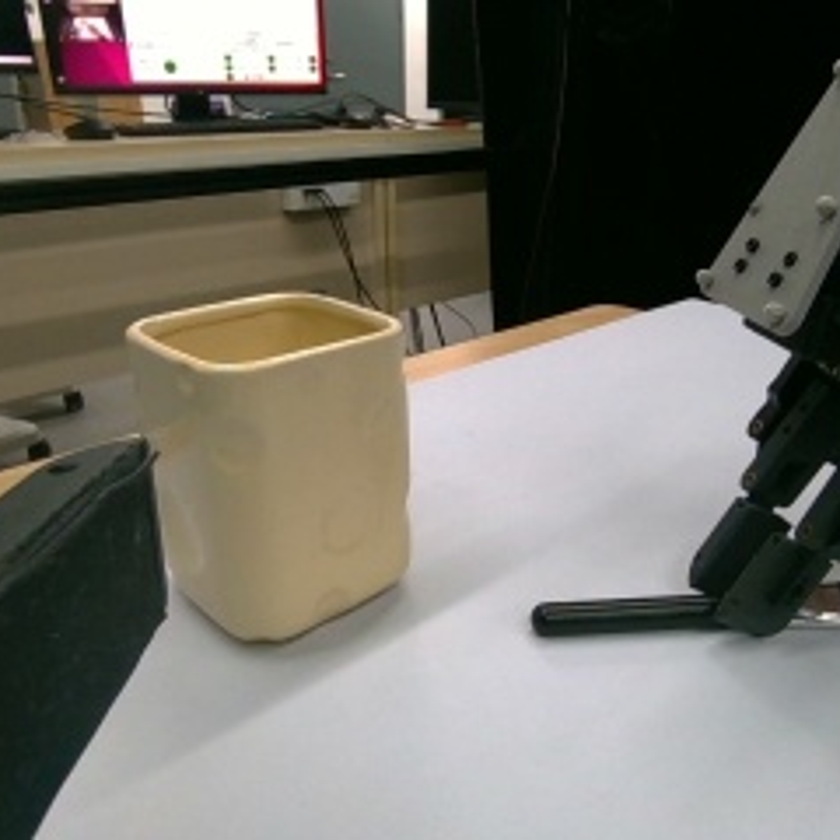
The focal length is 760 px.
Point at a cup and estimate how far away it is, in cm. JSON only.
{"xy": [281, 463], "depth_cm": 24.7}
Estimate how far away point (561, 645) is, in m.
0.278
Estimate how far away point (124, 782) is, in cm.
22.3
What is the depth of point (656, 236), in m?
1.662
